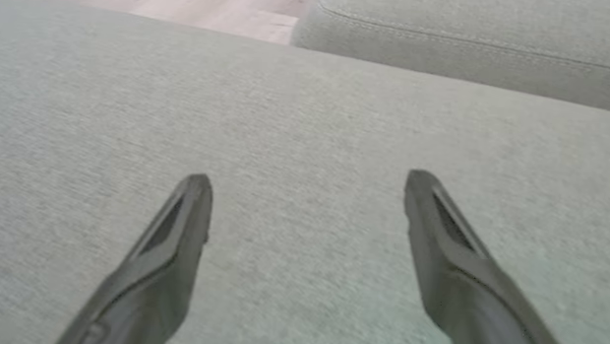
**Question:** Is the spot at <278, 6> or is the spot at <65, 246> the farther one from the camera?
**Answer:** the spot at <278, 6>

**Question:** The spot at <570, 281> nearer to the lens than the spot at <474, 205>? Reply YES or NO.
**Answer:** YES

**Question:** Distance of the spot at <377, 115> from the lens?
**Answer:** 9.7 inches

**Question:** What is the true 3D distance from the spot at <65, 246> to the spot at <474, 205>?
**Answer:** 6.1 inches

**Question:** Let me know the depth of the spot at <309, 167>.
**Answer:** 8.3 inches

**Question:** is the spot at <605, 142> closer than 7 inches to the camera
Reply YES or NO.
**Answer:** NO

**Question:** Could you tell me how far apart the spot at <377, 115> and the spot at <605, 142> really are?
**Answer:** 4.4 inches

